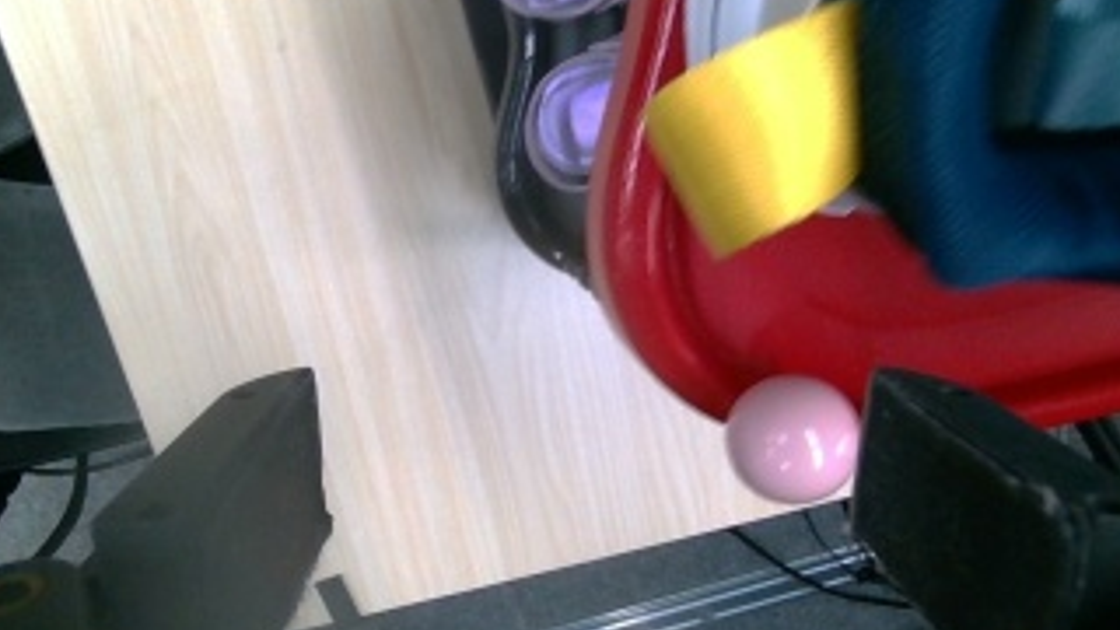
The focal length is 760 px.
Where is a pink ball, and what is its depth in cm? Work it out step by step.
Position in the image: (796, 421)
Edge pixels: (784, 502), (798, 380)
Apparent size = √((798 - 784)² + (502 - 380)²) = 123 px
Actual size ≈ 2.9 cm
Distance = focal length × actual size / apparent size = 760 × 2.9 / 123 = 17.9 cm
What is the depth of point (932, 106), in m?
0.083
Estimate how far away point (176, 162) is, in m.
0.458
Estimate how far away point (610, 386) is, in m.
0.540
